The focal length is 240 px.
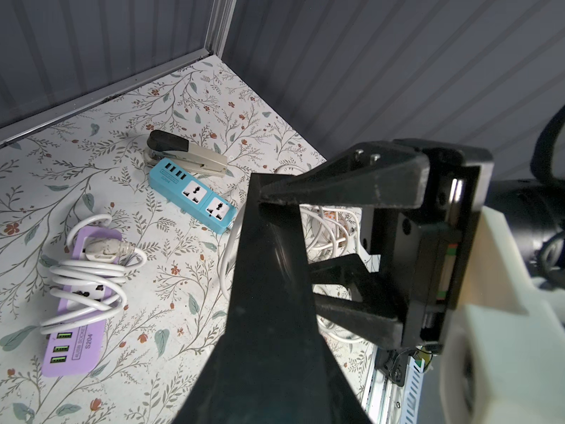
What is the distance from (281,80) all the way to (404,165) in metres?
0.630

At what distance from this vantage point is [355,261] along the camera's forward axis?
0.172m

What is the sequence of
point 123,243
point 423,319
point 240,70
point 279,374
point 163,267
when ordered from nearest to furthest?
point 279,374
point 423,319
point 123,243
point 163,267
point 240,70

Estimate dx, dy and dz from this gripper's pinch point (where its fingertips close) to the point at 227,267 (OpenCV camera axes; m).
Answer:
(-0.094, 0.042, 0.322)

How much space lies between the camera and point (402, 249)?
126 millimetres

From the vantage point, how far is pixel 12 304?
0.885 feet

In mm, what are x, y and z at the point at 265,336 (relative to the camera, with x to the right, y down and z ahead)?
(-5, 35, 70)

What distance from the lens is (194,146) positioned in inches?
16.94

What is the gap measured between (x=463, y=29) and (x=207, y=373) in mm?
612

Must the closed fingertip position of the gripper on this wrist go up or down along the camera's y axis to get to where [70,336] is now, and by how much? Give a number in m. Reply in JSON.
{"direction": "down", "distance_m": 0.079}

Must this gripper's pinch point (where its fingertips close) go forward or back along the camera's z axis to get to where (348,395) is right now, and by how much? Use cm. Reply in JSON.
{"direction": "back", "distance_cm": 3.1}

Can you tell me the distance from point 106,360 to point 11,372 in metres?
0.090

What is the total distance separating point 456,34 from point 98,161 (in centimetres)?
66.3

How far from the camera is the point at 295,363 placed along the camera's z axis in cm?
6.5

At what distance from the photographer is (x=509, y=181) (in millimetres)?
136

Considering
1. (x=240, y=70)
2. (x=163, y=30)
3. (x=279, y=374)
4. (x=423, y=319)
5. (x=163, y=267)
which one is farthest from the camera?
(x=240, y=70)

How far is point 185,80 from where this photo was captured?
54.7 cm

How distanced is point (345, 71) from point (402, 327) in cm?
57.1

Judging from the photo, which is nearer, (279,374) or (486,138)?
(279,374)

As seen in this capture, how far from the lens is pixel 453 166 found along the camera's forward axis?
10.7 centimetres

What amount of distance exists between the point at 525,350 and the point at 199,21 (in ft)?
2.427

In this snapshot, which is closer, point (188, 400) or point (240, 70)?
point (188, 400)

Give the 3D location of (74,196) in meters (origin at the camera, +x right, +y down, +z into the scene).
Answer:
(-0.319, -0.022, 0.345)

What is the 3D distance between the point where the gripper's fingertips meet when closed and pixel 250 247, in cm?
3.7

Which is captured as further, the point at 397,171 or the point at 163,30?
the point at 163,30

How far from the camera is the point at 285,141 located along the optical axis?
632 mm

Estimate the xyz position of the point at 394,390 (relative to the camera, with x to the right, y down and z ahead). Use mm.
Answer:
(219, 329, 482)
